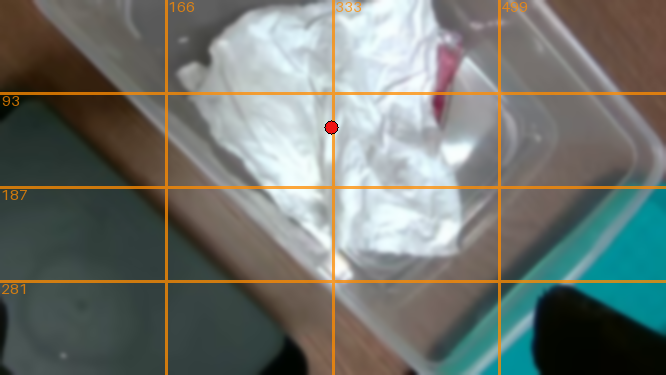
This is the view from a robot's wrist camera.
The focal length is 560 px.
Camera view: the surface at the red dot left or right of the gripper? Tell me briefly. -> Right.
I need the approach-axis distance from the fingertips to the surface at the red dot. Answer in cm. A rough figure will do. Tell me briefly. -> Looks like 22 centimeters.
